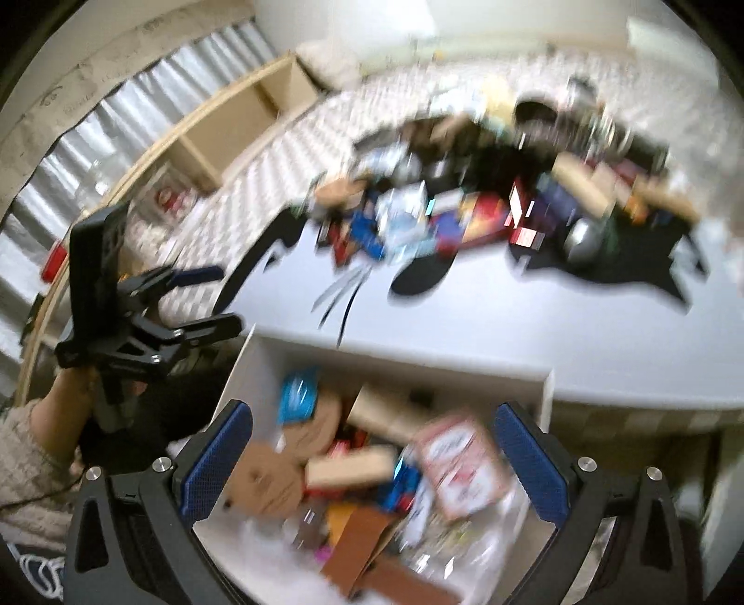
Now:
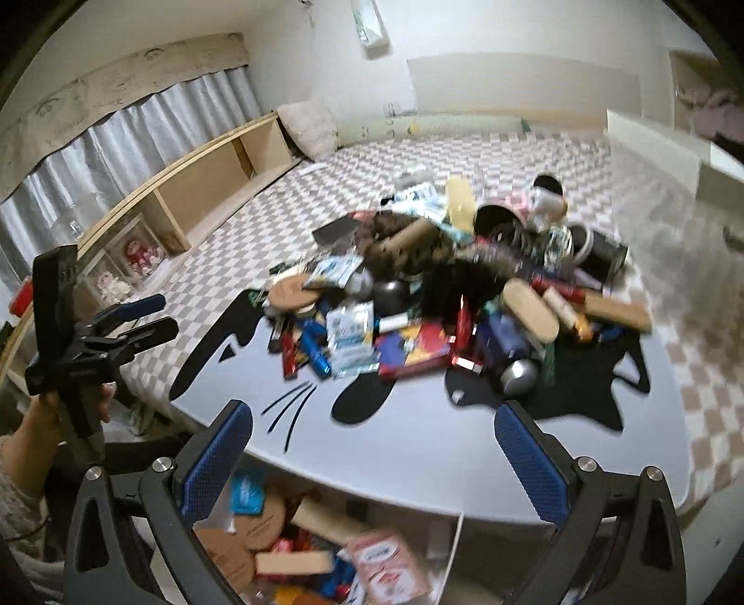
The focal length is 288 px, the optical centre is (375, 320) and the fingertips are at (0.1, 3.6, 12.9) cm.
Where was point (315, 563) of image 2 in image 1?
[376, 466]
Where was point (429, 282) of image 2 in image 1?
[478, 163]
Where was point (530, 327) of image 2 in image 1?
[585, 199]
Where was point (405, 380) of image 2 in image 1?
[464, 256]
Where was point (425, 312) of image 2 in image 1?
[478, 187]
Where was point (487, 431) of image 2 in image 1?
[558, 298]
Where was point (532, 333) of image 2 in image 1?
[589, 203]
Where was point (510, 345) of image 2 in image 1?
[569, 210]
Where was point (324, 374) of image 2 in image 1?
[378, 256]
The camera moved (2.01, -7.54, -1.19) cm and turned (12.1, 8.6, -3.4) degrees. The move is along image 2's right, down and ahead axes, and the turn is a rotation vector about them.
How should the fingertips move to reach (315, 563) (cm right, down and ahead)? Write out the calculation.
Match in image 1: (376, 466)
Lens distortion: too large to triangulate
Depth ≈ 20.6 cm
Right of the camera ≈ -5.9 cm
Down from the camera ≈ 24.2 cm
From the fingertips = (right, down, depth) − fingertips = (-5.9, 24.2, 20.6) − (0.1, 3.6, 12.9) = (-6.0, 20.6, 7.7) cm
Between the fingers? no
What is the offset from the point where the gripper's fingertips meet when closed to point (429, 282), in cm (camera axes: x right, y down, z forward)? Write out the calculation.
Match in image 1: (478, 163)
Lens distortion: too large to triangulate
Depth ≈ 37.4 cm
Right of the camera ≈ 7.2 cm
Down from the camera ≈ -5.0 cm
From the fingertips = (right, down, depth) − fingertips = (7.2, -5.0, 37.4) − (0.1, 3.6, 12.9) = (7.1, -8.6, 24.5) cm
Between the fingers? no
